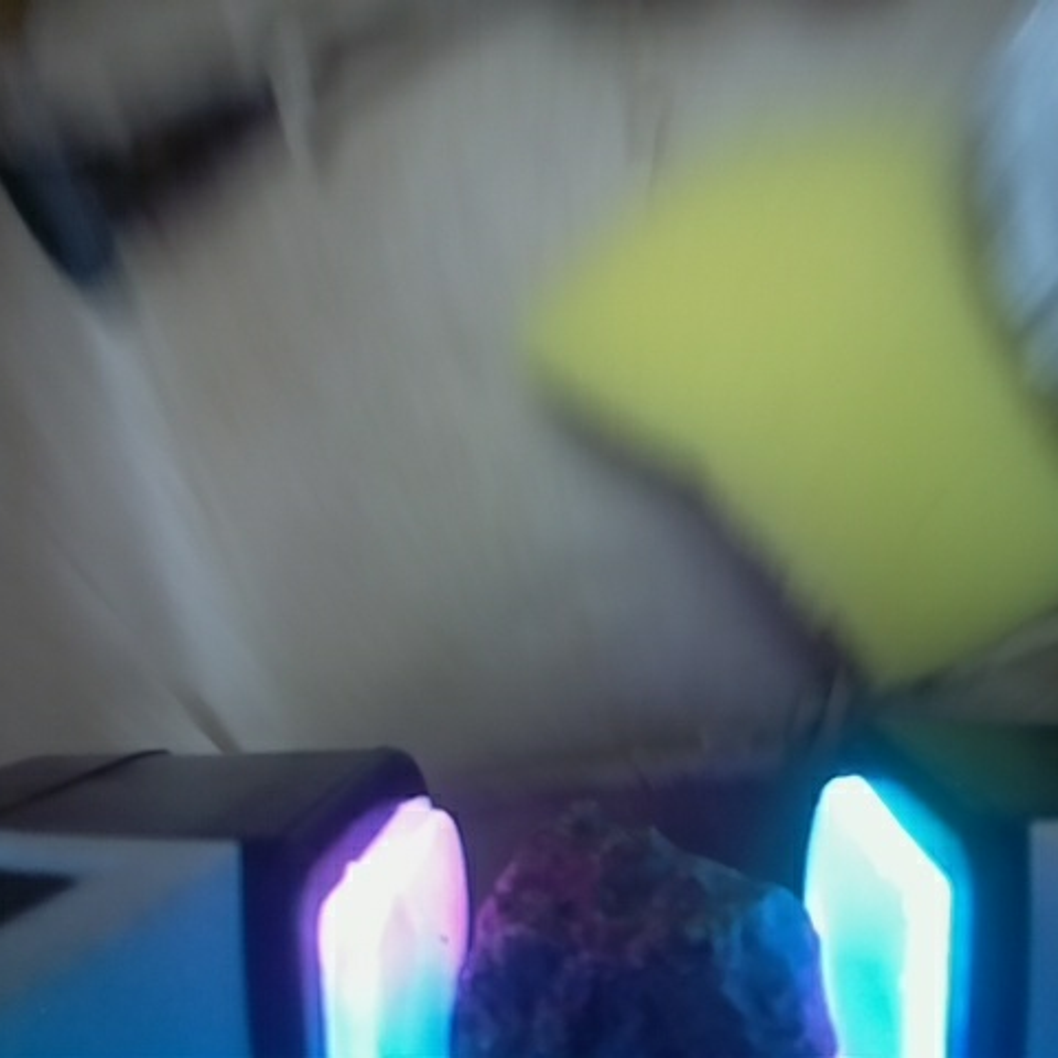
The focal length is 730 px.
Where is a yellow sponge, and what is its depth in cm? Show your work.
Location: (783, 336)
Opposite edges: (705, 167), (923, 671)
Apparent size = sqrt((923 - 705)**2 + (671 - 167)**2) = 549 px
Actual size ~ 5.2 cm
Depth = focal length * actual size / apparent size = 730 * 5.2 / 549 = 6.9 cm
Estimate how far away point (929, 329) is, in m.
0.06
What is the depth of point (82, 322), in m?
0.12
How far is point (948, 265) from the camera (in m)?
0.06
